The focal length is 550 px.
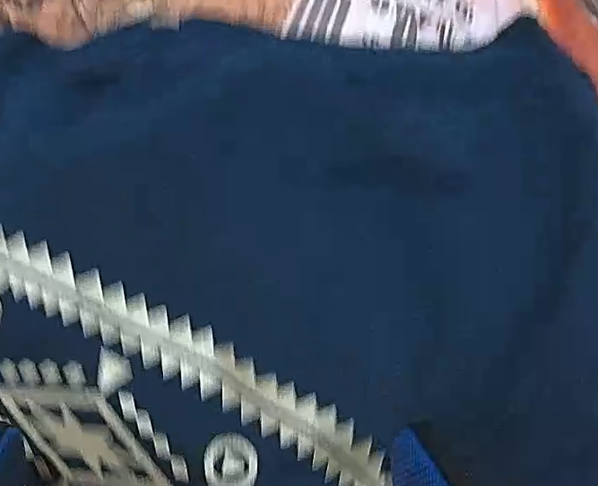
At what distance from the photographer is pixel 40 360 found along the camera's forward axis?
0.13m

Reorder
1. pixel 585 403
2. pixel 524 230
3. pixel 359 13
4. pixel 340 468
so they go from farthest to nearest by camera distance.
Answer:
pixel 359 13, pixel 524 230, pixel 585 403, pixel 340 468

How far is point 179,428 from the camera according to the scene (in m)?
0.12

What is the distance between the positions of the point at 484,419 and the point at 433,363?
0.068ft

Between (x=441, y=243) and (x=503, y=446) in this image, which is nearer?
(x=503, y=446)

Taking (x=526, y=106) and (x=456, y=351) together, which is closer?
(x=456, y=351)

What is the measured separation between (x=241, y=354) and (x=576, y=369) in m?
0.10

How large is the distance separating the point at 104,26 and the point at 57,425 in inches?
14.06

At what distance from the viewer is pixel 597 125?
193 millimetres

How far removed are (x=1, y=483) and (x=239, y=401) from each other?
57 millimetres

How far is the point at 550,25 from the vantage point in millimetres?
364

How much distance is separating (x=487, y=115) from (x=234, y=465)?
14.9cm

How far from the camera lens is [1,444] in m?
0.09

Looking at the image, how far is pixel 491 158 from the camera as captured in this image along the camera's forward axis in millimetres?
182

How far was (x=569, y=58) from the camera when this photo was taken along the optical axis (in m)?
0.21

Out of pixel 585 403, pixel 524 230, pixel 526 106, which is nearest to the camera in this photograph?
pixel 585 403

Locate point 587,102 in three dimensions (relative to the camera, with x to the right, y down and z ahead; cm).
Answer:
(11.9, -5.8, 19.8)

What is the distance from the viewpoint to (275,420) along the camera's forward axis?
12.2 centimetres

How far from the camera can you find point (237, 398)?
0.404 feet

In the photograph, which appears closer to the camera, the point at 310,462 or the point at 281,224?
the point at 310,462

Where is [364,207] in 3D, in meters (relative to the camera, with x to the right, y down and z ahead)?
(0.020, -0.011, 0.164)

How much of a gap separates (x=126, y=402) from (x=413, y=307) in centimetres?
7.9

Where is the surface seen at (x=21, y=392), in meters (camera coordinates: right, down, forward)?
(-0.071, 0.038, 0.127)
